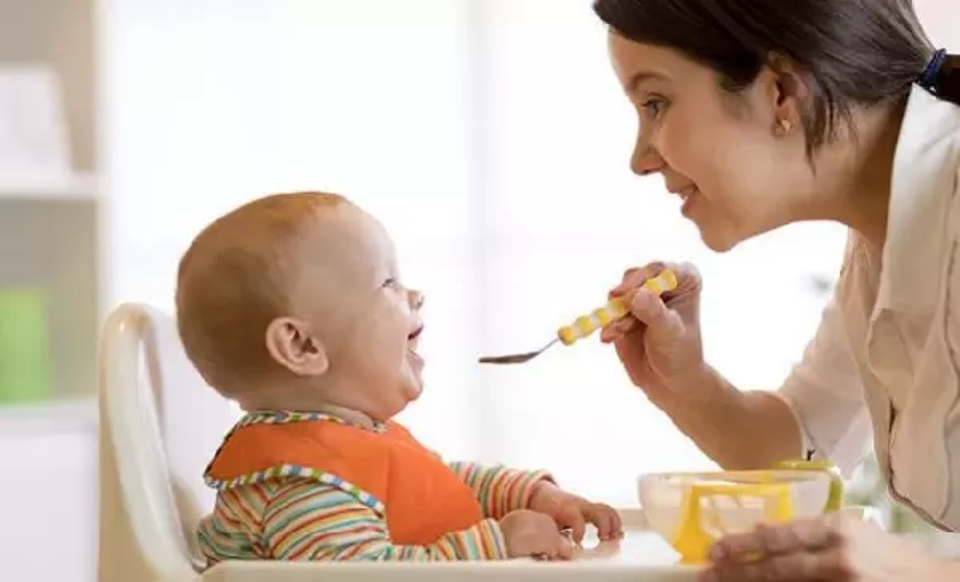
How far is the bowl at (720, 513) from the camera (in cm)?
142.7
